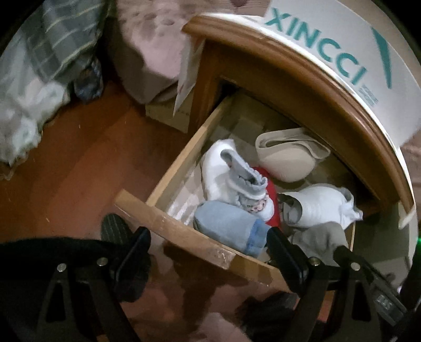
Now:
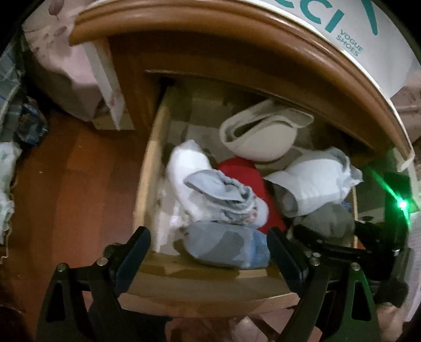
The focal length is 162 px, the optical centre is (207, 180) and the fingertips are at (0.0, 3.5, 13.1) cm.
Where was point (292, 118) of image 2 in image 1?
[313, 148]
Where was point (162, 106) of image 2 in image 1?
[218, 109]
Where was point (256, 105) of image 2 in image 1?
[289, 129]
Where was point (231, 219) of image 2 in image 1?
[242, 205]
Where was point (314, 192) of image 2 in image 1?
[317, 209]
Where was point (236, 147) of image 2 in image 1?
[265, 155]
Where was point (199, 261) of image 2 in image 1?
[202, 229]
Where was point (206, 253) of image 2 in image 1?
[211, 223]
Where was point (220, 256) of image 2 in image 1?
[221, 228]
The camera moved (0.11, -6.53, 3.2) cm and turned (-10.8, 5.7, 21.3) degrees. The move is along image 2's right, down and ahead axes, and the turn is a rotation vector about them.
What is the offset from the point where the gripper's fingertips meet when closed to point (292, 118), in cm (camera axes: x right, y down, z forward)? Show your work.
In image 1: (313, 148)
Lens distortion: too large to triangulate
Estimated depth: about 17.8 cm
Right of the camera: about 11.1 cm
Down from the camera: about -8.1 cm
Offset = (right, down, depth) - fingertips = (11.1, -8.1, 17.8) - (0.0, 3.5, 13.1) = (11.1, -11.6, 4.7) cm
Between the fingers? no
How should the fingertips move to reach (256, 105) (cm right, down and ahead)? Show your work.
In image 1: (289, 129)
Lens distortion: too large to triangulate
Estimated depth: about 17.6 cm
Right of the camera: about 6.0 cm
Down from the camera: about -9.2 cm
Offset = (right, down, depth) - fingertips = (6.0, -9.2, 17.6) - (0.0, 3.5, 13.1) = (6.0, -12.7, 4.5) cm
Between the fingers? no
